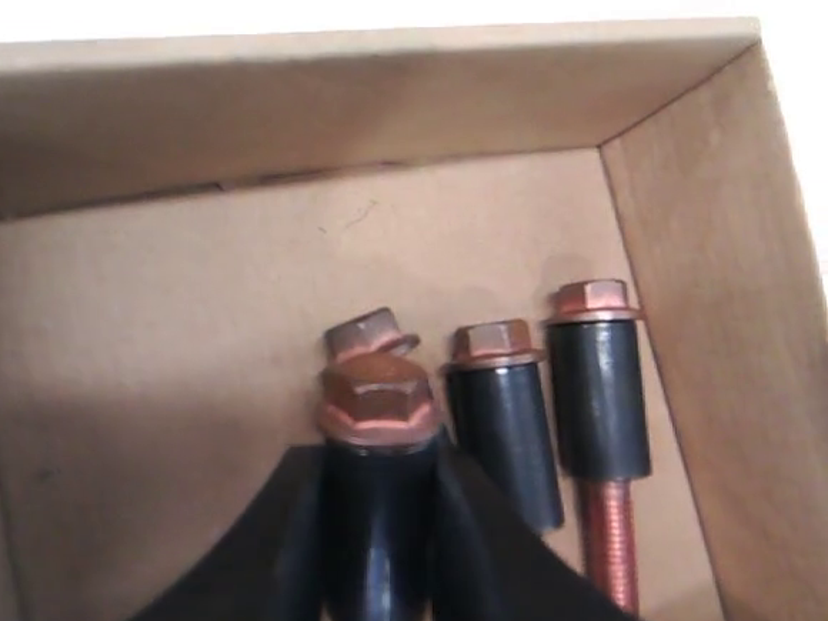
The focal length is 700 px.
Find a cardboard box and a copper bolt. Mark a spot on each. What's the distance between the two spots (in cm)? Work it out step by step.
Cardboard box: pixel (150, 217), depth ≈ 12.9 cm
Copper bolt: pixel (373, 331), depth ≈ 13.3 cm
Gap in the image plane ≈ 4.6 cm
Depth gap = 13.3 − 12.9 = 0.4 cm
Distance = √(gap in the image plane² + depth gap²) = √(4.6² + 0.4²) = 4.6 cm
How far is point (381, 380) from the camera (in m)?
0.105
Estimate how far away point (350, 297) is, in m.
0.140
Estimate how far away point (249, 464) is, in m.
0.129
